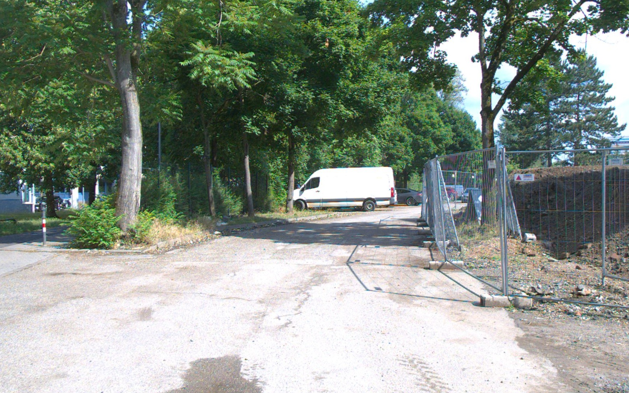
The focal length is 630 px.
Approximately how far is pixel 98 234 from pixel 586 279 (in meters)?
10.7

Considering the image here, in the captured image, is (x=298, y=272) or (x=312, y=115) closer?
(x=298, y=272)

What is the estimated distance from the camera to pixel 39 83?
16.2 m

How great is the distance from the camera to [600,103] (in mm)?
71869

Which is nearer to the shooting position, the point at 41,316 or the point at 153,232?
the point at 41,316

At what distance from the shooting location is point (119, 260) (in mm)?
13098

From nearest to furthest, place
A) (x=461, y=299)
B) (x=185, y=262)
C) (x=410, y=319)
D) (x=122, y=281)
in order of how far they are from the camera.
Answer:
(x=410, y=319) < (x=461, y=299) < (x=122, y=281) < (x=185, y=262)

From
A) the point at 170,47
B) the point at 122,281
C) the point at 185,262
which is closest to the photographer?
the point at 122,281

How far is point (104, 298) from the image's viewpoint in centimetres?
874

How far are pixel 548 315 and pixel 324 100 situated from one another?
64.3ft

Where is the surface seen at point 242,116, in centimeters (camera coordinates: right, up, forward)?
(-289, 303, 2502)

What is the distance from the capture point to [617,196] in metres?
13.7

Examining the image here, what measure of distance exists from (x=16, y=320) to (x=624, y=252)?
10388 mm

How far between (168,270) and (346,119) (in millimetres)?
18924

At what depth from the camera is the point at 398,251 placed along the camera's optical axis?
46.6 feet

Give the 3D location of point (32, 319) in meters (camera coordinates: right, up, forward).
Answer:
(-3.35, -1.39, 7.46)

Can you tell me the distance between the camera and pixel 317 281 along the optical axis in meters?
10.3

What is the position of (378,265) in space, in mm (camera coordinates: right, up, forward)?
(1246, -1283, 12224)

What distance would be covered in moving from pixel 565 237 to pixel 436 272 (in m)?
4.34

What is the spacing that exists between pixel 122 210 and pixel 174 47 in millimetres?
5849

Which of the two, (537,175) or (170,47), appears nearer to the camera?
(170,47)

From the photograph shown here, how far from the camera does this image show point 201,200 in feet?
73.8

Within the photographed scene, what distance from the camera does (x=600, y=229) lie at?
1309 centimetres
